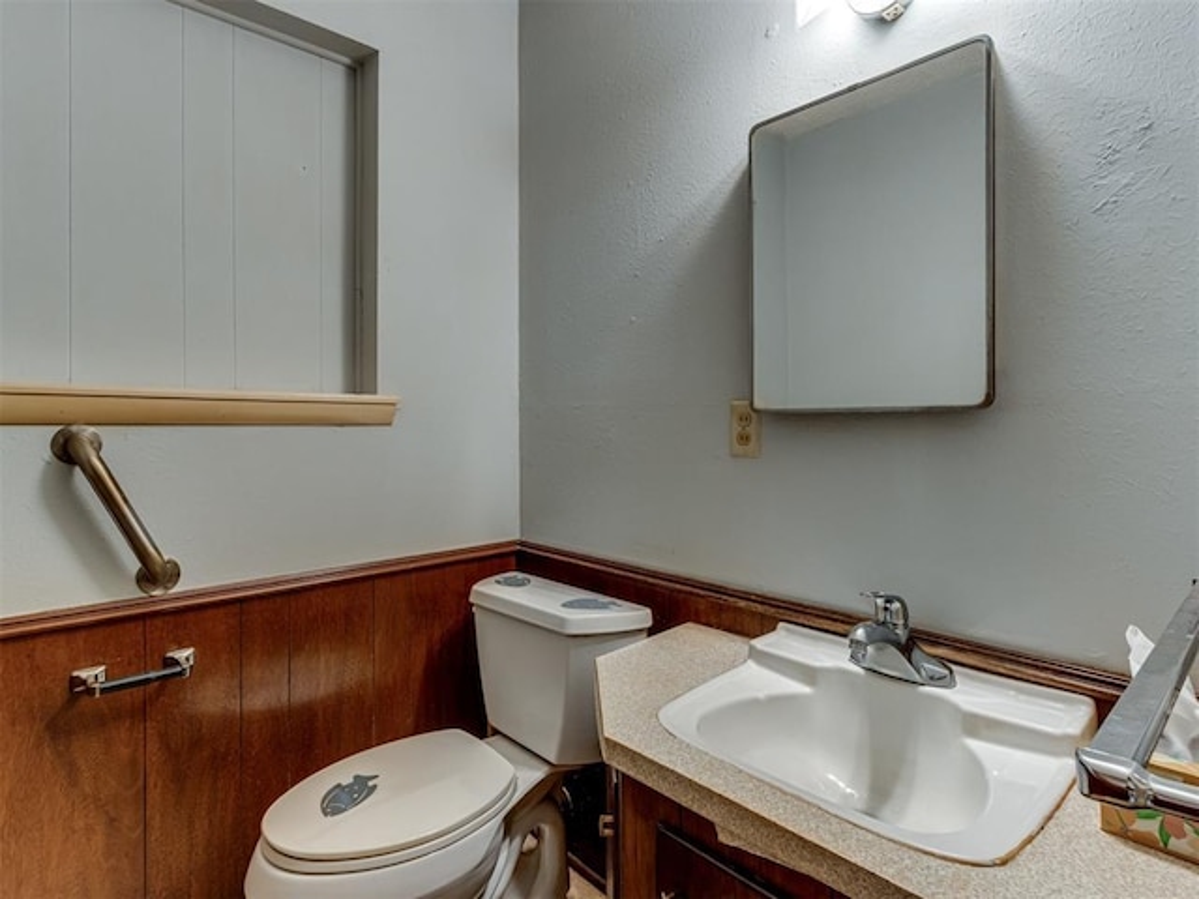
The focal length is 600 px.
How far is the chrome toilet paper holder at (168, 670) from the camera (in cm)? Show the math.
Endpoints: (68, 686), (196, 658)
Actual span ≈ 23.4 cm
Apparent span = √((196 − 68)² + (686 − 658)²) = 131 px
Distance = focal length × actual span / apparent span = 600 × 23.4 / 131 = 107.2 cm
